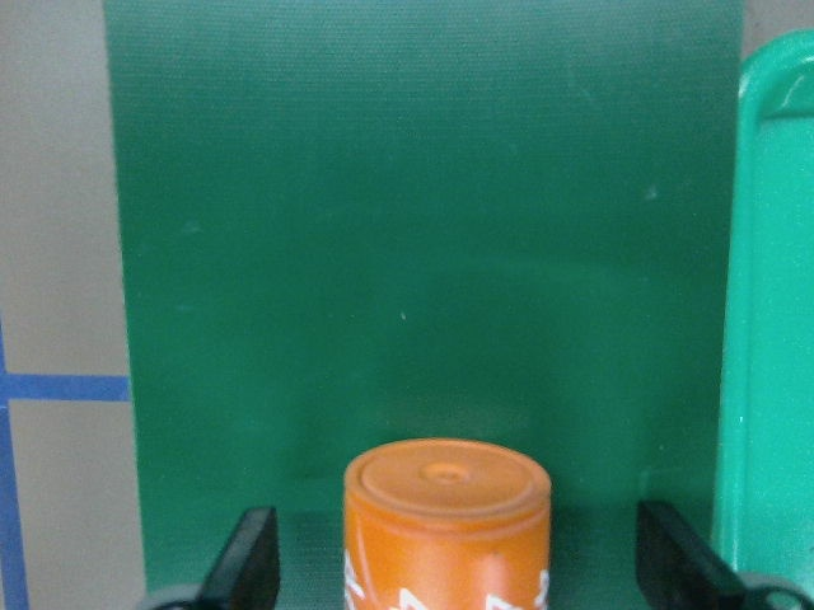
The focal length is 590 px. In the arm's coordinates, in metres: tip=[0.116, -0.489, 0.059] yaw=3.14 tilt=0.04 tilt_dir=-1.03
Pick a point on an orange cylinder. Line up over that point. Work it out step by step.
Orange cylinder: pixel (448, 517)
Where the gripper would land: (453, 517)
Error right in the image ≈ -0.002 m
Error up in the image ≈ 0.017 m
Image right, in the arm's axes = (cos(yaw), sin(yaw)) = (cos(3.14), sin(3.14)) = (-1.000, 0.002)
Image up, in the arm's axes = (-sin(yaw), cos(yaw)) = (-0.002, -1.000)
Move = error right × image right + error up × image up = -0.002 × (-1.000, 0.002) + 0.017 × (-0.002, -1.000) = (0.002, -0.017) m
Goal = tip + move = (0.116, -0.489) + (0.002, -0.017) = (0.118, -0.506) m
Length of the move = √(0.002² + (-0.017)²) = 0.017 m
Lined up before moving (within 0.02 m)? 0.017 < 0.02, so yes
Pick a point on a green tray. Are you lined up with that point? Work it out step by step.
Green tray: pixel (765, 496)
Where the gripper would land: (453, 517)
Error right in the image ≈ 0.120 m
Error up in the image ≈ -0.023 m (measured parallel to the ground, though from here the point appears above the landing spot)
Image right, in the arm's axes = (cos(yaw), sin(yaw)) = (cos(3.14), sin(3.14)) = (-1.000, 0.002)
Image up, in the arm's axes = (-sin(yaw), cos(yaw)) = (-0.002, -1.000)
Move = error right × image right + error up × image up = 0.120 × (-1.000, 0.002) + (-0.023) × (-0.002, -1.000) = (-0.120, 0.023) m
Goal = tip + move = (0.116, -0.489) + (-0.120, 0.023) = (-0.004, -0.466) m
Length of the move = √((-0.120)² + 0.023²) = 0.122 m
Lined up (within 0.02 m)? 0.122 ≥ 0.02, so no
